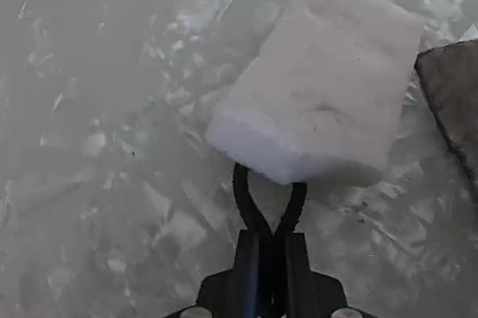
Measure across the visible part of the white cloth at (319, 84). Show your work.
True size ≈ 5.4 cm
Edges: (260, 53), (396, 125)
Size in the image = √((396 - 260)² + (125 - 53)²) = 154 px
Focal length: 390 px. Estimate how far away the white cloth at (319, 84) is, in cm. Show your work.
Distance = focal length · true size / size in the image = 390 · 5.4 / 154 = 13.7 cm
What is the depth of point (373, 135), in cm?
12.8
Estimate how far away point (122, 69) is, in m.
0.143
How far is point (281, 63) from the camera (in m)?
0.133
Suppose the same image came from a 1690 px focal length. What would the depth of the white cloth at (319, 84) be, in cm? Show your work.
Distance = focal length · true size / size in the image = 1690 · 5.4 / 154 = 59.3 cm
